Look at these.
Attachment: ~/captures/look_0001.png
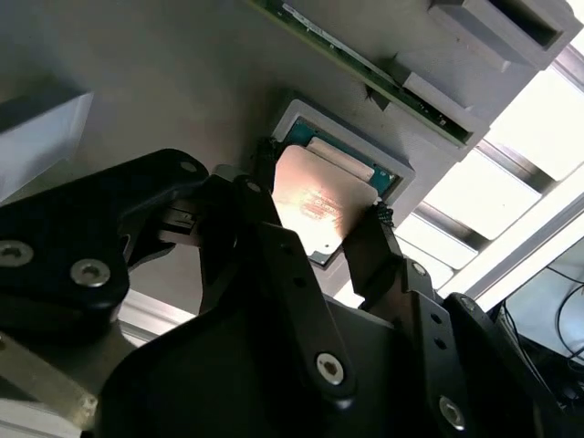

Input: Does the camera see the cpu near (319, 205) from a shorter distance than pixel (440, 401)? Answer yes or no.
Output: No.
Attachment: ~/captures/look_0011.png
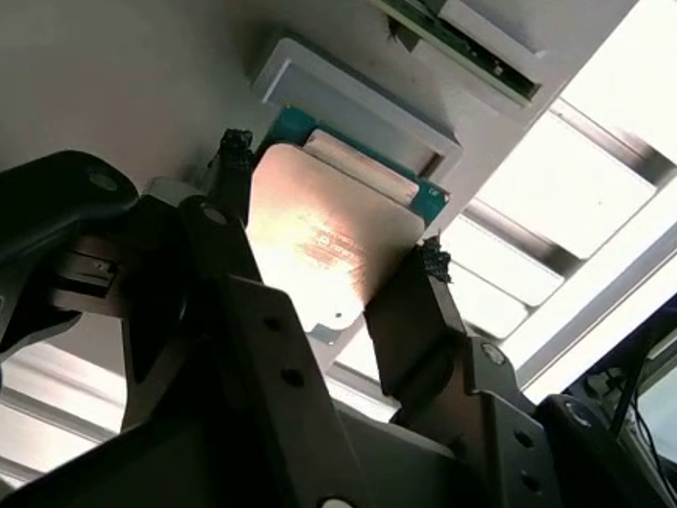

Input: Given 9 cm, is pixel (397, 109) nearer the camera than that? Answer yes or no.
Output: No.
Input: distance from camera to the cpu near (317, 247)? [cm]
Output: 14.8 cm.
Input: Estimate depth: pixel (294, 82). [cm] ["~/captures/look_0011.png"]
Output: 15.8 cm.
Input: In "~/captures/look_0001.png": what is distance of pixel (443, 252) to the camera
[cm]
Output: 18.8 cm.
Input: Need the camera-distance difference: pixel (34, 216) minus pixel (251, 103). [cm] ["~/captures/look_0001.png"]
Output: -7.3 cm.
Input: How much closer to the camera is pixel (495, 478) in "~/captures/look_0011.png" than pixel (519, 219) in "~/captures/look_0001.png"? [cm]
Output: 9.4 cm.
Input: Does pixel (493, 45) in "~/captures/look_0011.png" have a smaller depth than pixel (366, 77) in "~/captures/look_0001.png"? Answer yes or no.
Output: No.
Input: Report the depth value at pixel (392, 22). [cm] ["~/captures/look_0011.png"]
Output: 16.1 cm.
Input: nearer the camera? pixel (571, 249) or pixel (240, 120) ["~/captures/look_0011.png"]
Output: Pixel (240, 120).
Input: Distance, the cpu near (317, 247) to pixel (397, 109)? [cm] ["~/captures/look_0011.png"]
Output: 4.4 cm.
